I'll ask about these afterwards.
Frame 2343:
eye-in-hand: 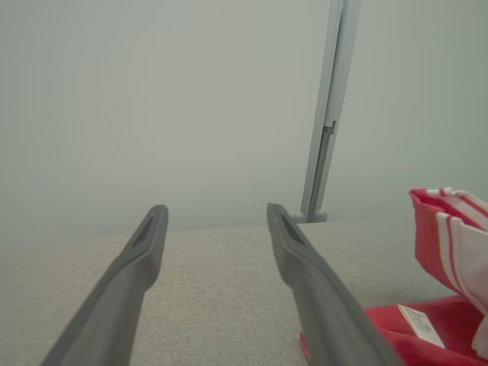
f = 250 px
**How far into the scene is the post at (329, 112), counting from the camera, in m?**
0.685 m.

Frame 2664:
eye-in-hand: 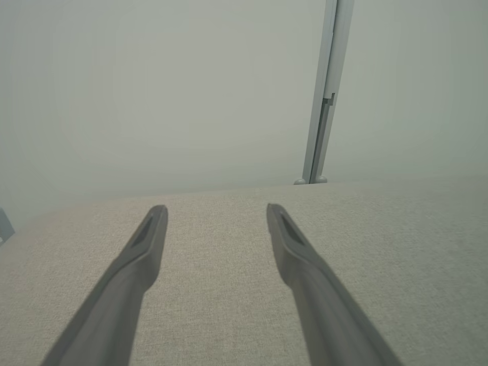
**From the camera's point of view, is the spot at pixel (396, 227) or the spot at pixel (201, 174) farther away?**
It would be the spot at pixel (201, 174).

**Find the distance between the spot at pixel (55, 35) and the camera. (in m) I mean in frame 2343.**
The depth is 0.462 m.

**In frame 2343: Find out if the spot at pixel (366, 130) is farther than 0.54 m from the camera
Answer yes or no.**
yes

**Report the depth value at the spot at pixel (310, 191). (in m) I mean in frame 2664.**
It's roughly 0.488 m from the lens.

